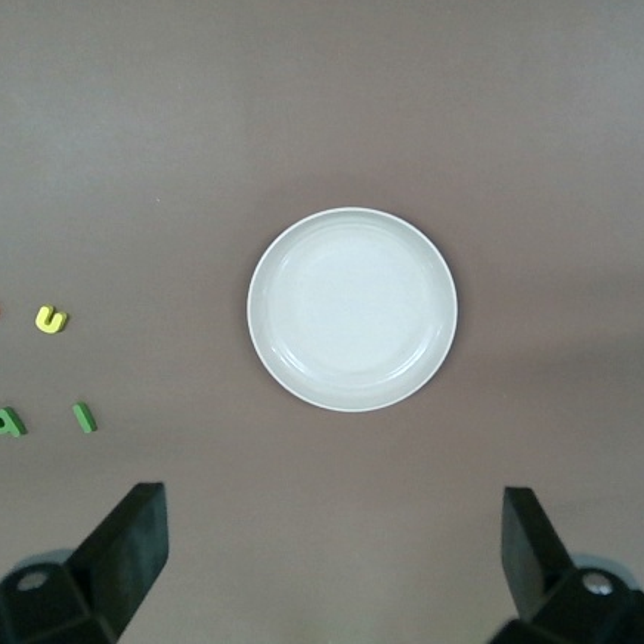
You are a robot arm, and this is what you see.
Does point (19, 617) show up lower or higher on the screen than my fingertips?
lower
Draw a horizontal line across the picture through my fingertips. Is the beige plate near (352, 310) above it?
yep
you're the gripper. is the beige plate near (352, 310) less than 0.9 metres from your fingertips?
yep
